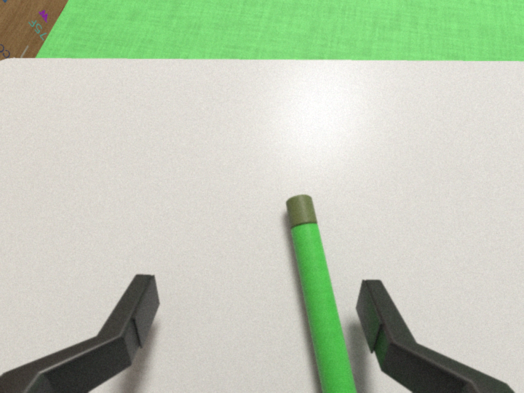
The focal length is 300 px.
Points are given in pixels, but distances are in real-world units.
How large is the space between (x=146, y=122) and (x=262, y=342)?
0.13 meters

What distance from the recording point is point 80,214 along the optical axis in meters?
0.15

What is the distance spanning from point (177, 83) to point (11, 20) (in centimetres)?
51.1

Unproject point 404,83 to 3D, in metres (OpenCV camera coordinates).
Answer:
(0.081, -0.065, 0.173)

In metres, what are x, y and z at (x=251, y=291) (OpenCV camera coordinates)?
(-0.005, 0.042, 0.135)

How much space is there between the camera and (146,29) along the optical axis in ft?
0.63

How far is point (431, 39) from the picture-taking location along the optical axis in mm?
184

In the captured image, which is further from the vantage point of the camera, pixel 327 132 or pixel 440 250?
pixel 327 132

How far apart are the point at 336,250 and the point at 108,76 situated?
0.16 metres

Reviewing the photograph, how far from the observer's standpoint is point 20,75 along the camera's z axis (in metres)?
0.18

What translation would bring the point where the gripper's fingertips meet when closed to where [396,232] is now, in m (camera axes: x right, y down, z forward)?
(0.065, -0.021, 0.022)

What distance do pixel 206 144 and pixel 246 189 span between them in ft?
0.11

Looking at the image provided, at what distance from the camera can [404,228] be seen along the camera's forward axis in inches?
5.66

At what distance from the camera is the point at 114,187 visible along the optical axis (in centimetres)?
15.4

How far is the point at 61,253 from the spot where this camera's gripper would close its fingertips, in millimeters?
96

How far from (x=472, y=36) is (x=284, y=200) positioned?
6.20 inches

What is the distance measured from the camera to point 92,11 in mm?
197

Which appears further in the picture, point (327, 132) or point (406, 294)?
point (327, 132)

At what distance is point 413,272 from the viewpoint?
0.449ft

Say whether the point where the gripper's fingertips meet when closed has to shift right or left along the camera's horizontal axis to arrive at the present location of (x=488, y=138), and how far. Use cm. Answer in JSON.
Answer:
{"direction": "right", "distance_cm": 12.1}

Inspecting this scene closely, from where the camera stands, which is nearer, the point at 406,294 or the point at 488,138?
the point at 406,294

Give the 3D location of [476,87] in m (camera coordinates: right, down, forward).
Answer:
(0.122, -0.062, 0.171)

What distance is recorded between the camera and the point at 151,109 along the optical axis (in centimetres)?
17.0

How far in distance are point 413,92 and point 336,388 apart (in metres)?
0.15
